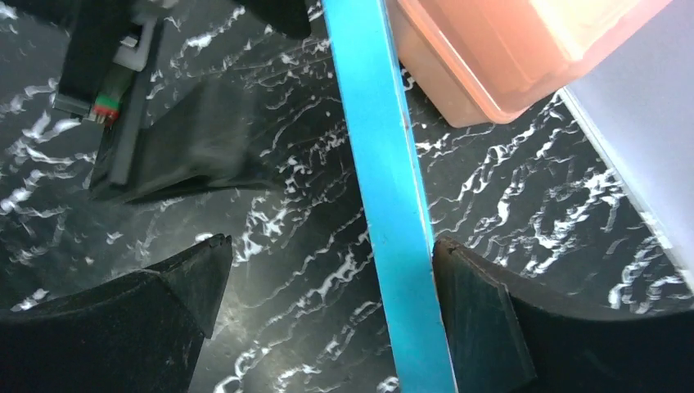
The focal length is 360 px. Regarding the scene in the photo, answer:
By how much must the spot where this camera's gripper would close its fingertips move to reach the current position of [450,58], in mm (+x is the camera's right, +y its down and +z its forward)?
(107, -154, 190)

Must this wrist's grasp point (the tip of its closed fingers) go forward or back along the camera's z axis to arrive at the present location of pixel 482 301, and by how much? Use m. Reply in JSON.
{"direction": "back", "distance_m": 0.054}

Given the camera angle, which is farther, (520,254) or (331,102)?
(520,254)

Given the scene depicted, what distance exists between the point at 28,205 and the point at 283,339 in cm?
31.6

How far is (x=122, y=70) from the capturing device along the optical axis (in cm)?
11.4

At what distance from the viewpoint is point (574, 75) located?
10.68 inches

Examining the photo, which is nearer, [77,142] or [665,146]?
[77,142]

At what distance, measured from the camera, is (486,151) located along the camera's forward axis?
0.48 metres

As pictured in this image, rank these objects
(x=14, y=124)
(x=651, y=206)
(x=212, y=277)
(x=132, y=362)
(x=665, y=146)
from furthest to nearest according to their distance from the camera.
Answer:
1. (x=651, y=206)
2. (x=665, y=146)
3. (x=14, y=124)
4. (x=212, y=277)
5. (x=132, y=362)

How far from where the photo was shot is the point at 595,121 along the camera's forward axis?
50.6 centimetres

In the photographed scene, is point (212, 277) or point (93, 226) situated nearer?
point (212, 277)

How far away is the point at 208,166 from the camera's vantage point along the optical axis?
0.08m

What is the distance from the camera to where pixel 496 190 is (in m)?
0.48

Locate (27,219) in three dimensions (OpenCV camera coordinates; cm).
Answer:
(-34.5, 2.1, 37.7)

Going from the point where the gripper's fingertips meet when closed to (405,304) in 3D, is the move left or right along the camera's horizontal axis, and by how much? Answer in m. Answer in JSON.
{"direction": "right", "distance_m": 0.031}

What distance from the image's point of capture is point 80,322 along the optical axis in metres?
0.06

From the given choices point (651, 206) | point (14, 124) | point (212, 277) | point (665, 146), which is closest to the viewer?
point (212, 277)

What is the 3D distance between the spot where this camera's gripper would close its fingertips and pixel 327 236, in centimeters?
28.9

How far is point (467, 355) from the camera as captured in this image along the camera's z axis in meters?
0.11

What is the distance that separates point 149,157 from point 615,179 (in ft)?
2.01

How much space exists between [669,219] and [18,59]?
0.86 meters

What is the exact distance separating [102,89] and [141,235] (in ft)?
1.05

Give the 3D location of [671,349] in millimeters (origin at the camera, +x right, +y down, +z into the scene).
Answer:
(41, 19, 44)

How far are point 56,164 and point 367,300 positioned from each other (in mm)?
386

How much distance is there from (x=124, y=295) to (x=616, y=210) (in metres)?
0.62

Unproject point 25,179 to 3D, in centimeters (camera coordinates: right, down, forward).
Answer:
(-34.7, -2.2, 37.8)

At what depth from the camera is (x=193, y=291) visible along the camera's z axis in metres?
0.11
